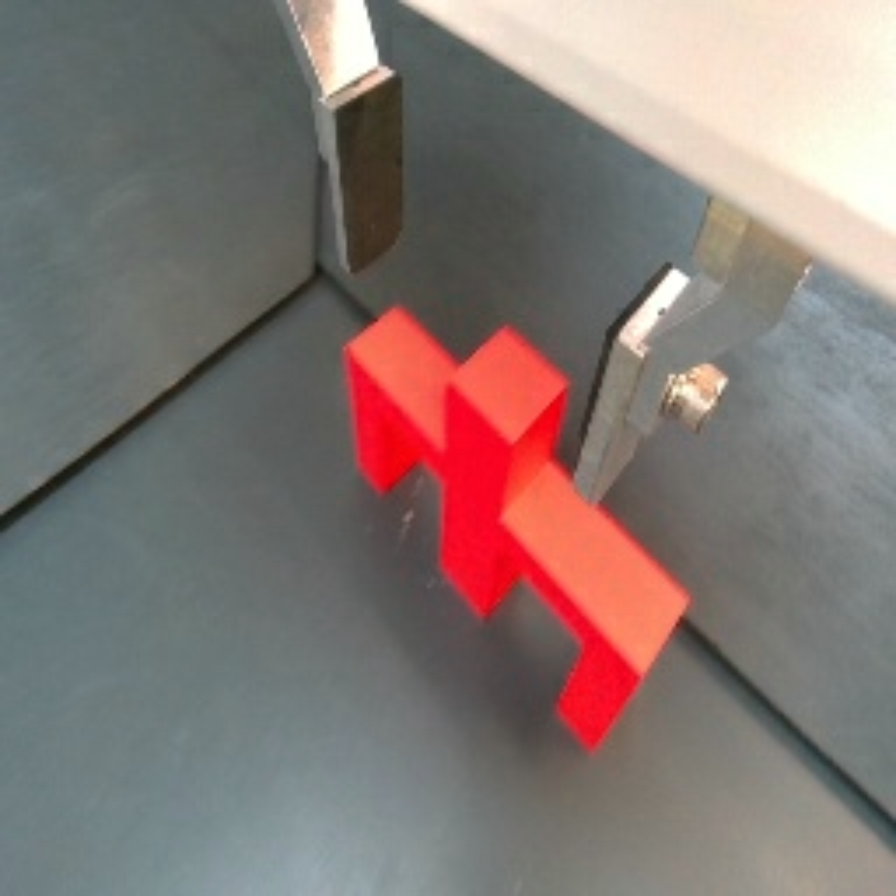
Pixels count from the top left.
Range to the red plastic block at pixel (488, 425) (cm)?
Around 18.5 centimetres
